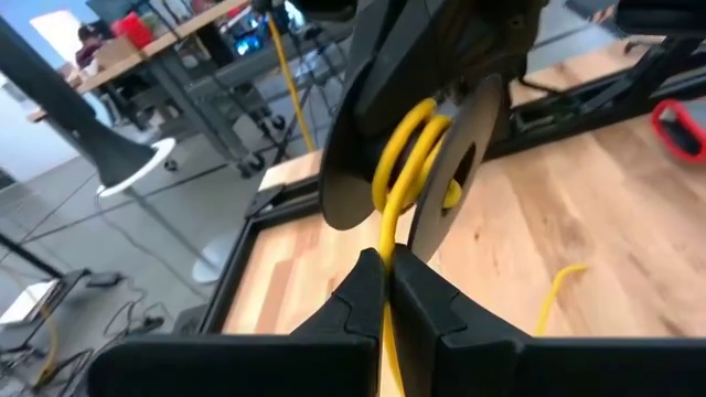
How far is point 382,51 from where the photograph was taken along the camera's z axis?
0.360 feet

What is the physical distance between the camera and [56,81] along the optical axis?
1.352 m

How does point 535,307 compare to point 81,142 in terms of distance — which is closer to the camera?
point 535,307

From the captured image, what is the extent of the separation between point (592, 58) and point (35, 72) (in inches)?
68.39

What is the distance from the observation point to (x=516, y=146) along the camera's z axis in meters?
0.423

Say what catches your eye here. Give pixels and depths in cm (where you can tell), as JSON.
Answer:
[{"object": "small black reel", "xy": [441, 165], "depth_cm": 9.8}, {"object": "yellow cord", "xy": [385, 256]}]

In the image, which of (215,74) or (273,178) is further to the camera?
(215,74)

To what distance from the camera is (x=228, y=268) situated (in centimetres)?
48.5

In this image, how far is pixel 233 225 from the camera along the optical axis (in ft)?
7.014

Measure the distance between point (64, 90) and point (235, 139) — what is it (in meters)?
1.155

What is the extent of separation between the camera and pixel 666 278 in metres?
0.261

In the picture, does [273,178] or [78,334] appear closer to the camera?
[273,178]

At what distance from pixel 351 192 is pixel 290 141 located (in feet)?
8.689

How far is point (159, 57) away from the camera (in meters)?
2.082

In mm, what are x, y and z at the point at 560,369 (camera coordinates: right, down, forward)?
(20, 16, 35)

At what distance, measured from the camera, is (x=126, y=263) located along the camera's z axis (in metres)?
2.403

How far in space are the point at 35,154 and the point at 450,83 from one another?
610.4 centimetres

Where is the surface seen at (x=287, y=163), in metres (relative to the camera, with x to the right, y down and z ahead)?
(-0.130, -0.072, 0.678)
